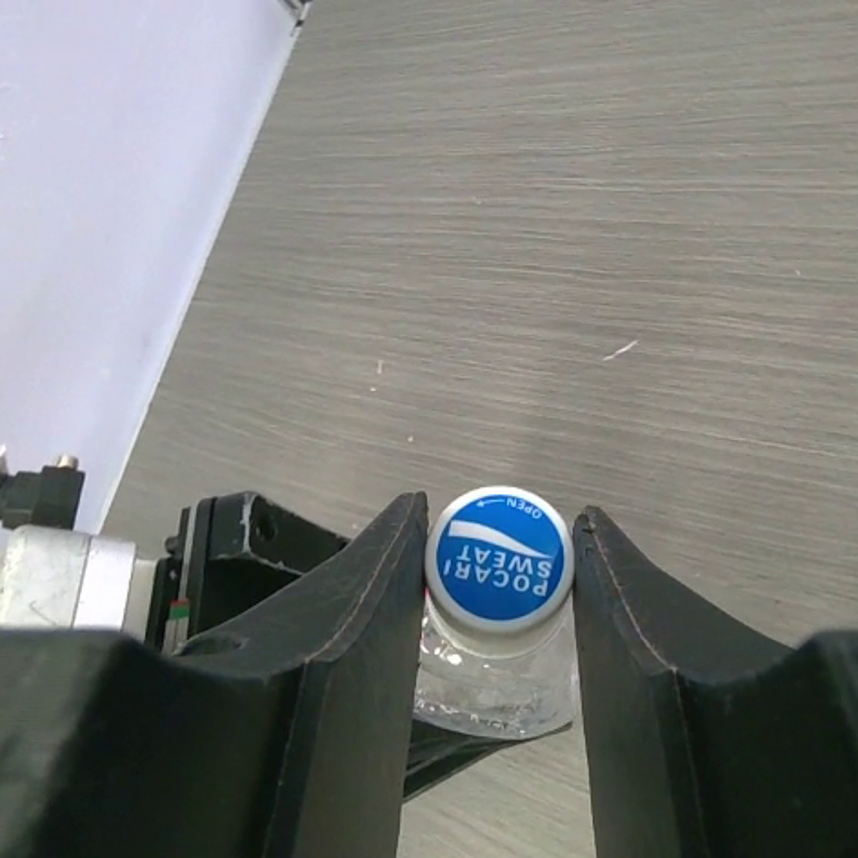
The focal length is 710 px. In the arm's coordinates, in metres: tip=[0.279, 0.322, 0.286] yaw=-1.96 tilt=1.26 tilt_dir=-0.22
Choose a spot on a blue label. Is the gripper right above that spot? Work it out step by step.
Blue label: at (498, 555)
Where the gripper would land: (498, 521)
Offset right in the picture ≈ 0.007 m
Offset up in the picture ≈ -0.010 m
Picture right, in the arm's axes = (cos(yaw), sin(yaw)) = (cos(-1.96), sin(-1.96)) = (-0.379, -0.925)
Picture up, in the arm's axes = (-sin(yaw), cos(yaw)) = (0.925, -0.379)
Move = offset right × picture right + offset up × picture up = 0.007 × (-0.379, -0.925) + (-0.010) × (0.925, -0.379) = (-0.012, -0.003) m
Goal = tip + move = (0.279, 0.322) + (-0.012, -0.003) = (0.267, 0.319) m
Length of the move = √((-0.012)² + (-0.003)²) = 0.012 m
Lined up (within 0.02 m)? 0.012 < 0.02, so yes
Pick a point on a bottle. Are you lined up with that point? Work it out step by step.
Bottle: at (498, 655)
Where the gripper would land: (498, 521)
Offset right in the picture ≈ 0.002 m
Offset up in the picture ≈ -0.027 m
Picture right, in the arm's axes = (cos(yaw), sin(yaw)) = (cos(-1.96), sin(-1.96)) = (-0.379, -0.925)
Picture up, in the arm's axes = (-sin(yaw), cos(yaw)) = (0.925, -0.379)
Move = offset right × picture right + offset up × picture up = 0.002 × (-0.379, -0.925) + (-0.027) × (0.925, -0.379) = (-0.026, 0.008) m
Goal = tip + move = (0.279, 0.322) + (-0.026, 0.008) = (0.253, 0.330) m
Length of the move = √((-0.026)² + 0.008²) = 0.027 m
Lined up (within 0.02 m)? 0.027 ≥ 0.02, so no
